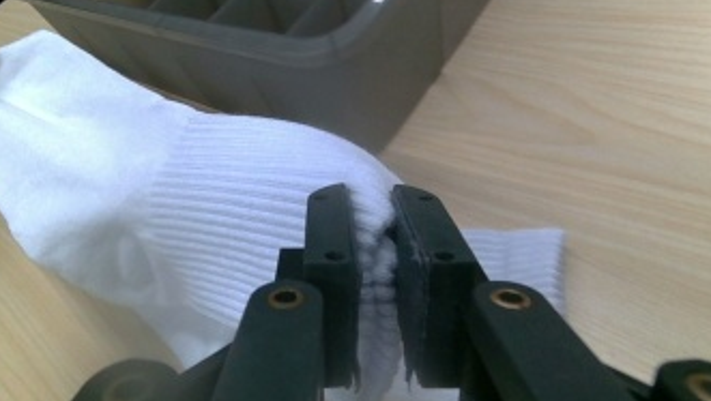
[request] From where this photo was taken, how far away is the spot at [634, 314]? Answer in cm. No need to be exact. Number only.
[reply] 17
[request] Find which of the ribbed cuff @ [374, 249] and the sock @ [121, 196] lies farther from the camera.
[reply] sock
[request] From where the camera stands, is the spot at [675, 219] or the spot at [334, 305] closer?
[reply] spot at [334, 305]
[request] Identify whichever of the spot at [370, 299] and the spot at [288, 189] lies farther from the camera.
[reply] spot at [288, 189]
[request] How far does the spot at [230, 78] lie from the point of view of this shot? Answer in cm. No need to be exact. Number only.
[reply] 23
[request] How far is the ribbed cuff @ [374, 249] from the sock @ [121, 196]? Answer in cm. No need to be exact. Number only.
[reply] 10
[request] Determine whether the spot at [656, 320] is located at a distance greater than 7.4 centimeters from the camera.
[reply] Yes.
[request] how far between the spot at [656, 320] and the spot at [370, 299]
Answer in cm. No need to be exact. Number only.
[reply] 12
